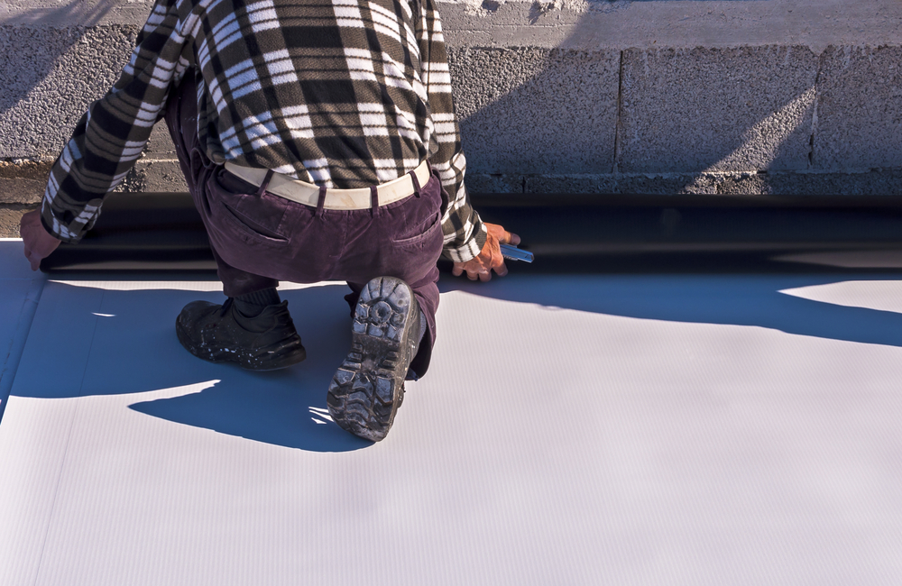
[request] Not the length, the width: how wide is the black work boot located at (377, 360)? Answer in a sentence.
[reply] I'd estimate 0.10 meters.
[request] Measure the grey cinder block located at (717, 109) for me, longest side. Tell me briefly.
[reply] Estimated 0.44 meters.
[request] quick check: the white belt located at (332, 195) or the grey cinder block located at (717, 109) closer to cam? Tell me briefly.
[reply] the white belt
